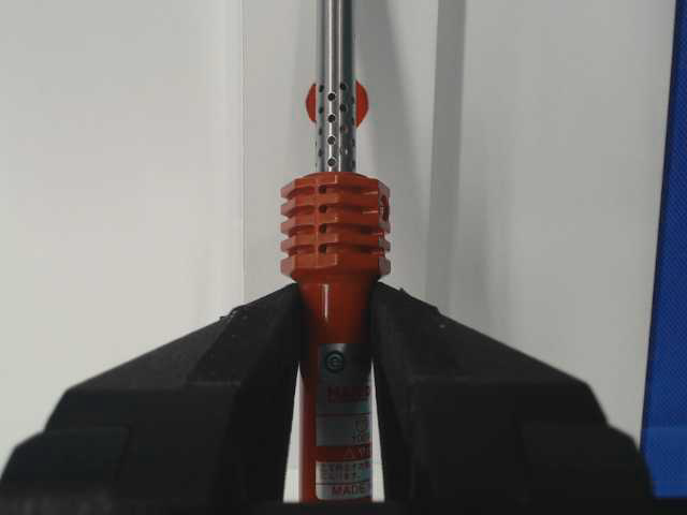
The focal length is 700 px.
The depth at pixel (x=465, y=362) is 9.4cm.
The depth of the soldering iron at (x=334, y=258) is 14.9cm.
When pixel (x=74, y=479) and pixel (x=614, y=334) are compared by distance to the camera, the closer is pixel (x=74, y=479).
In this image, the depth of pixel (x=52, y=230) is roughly 21.7cm.
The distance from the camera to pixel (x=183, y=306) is 22.7cm.
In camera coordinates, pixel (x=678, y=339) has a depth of 25.3cm.
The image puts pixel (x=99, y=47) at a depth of 21.0cm.
